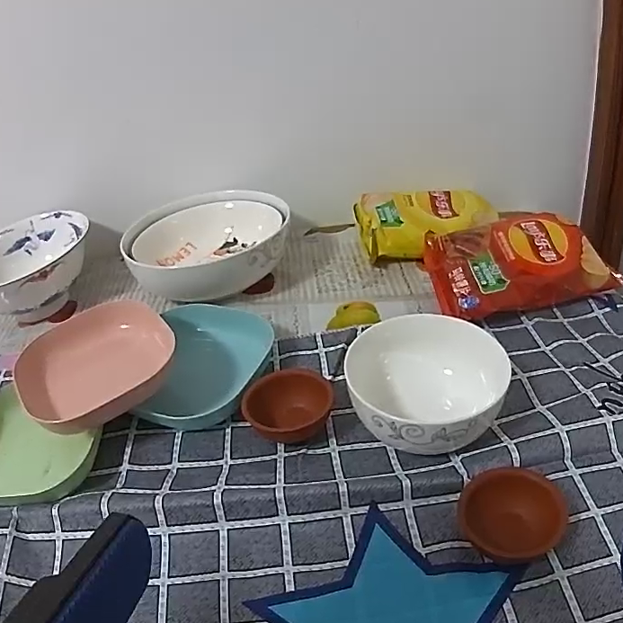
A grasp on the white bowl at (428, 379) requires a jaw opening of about 12.0 centimeters.
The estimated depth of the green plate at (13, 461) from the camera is 40.1 centimeters.
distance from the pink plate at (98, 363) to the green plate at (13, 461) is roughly 12.0 centimeters
